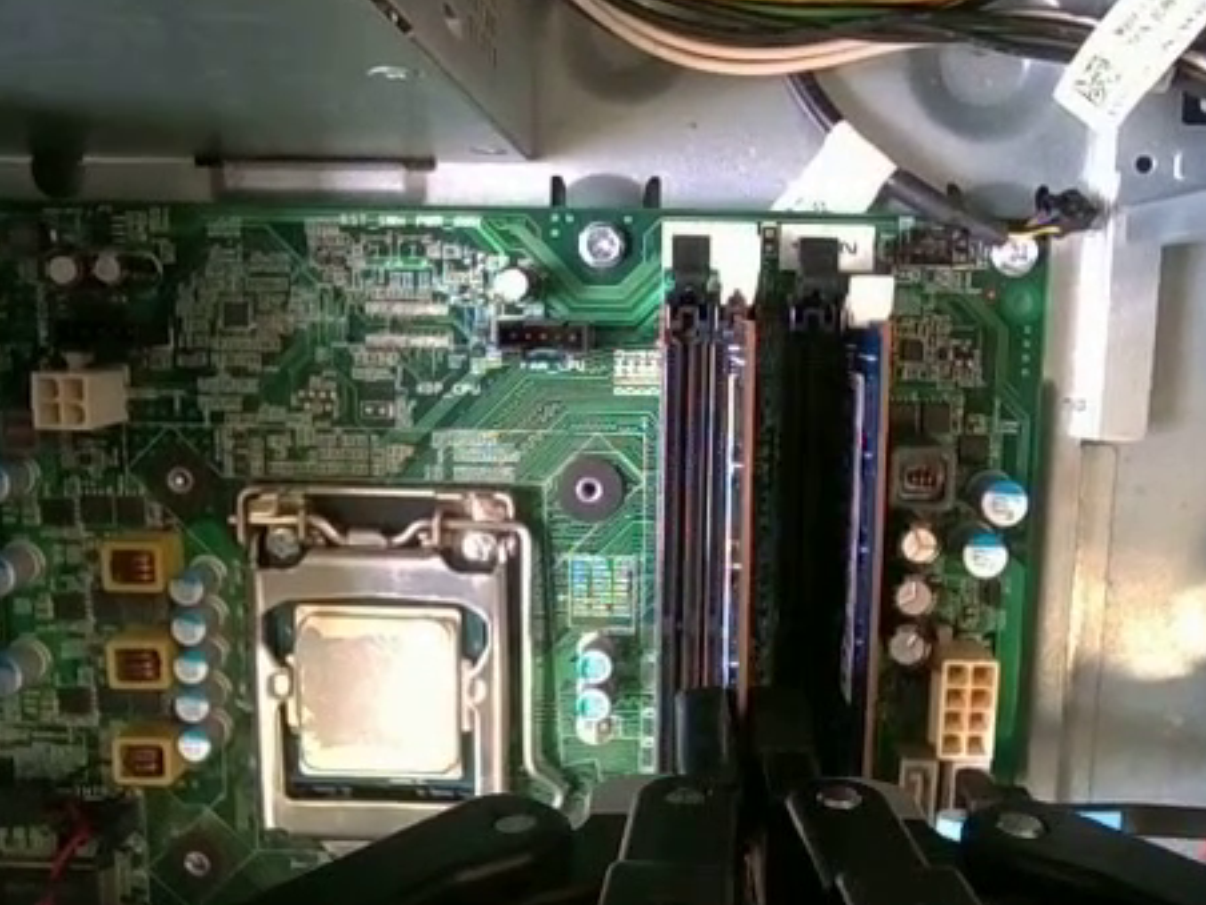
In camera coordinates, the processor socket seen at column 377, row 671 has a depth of nineteen centimetres.
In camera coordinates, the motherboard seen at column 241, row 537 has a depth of nineteen centimetres.
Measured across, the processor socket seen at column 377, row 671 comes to three centimetres.
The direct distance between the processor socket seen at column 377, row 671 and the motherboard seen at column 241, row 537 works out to three centimetres.
